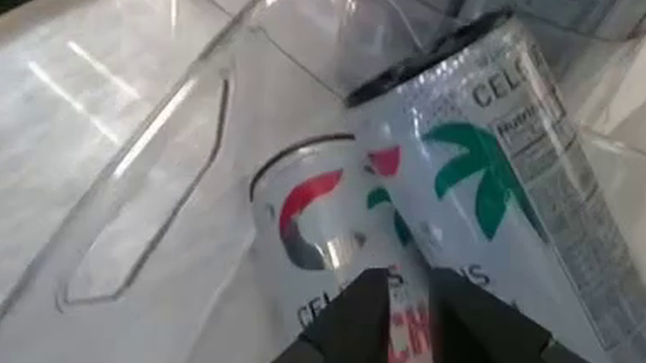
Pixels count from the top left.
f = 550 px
Estimate how far from the lens the spot at (x=66, y=341) is. I need it in m. -> 0.202
what is distance of the spot at (x=204, y=324) to the camera
I need it in m. -> 0.211
Depth reading at the spot at (x=39, y=204) in m? -> 0.231
Less than 0.61 meters from the camera: is that where the spot at (x=148, y=124) is? -> yep
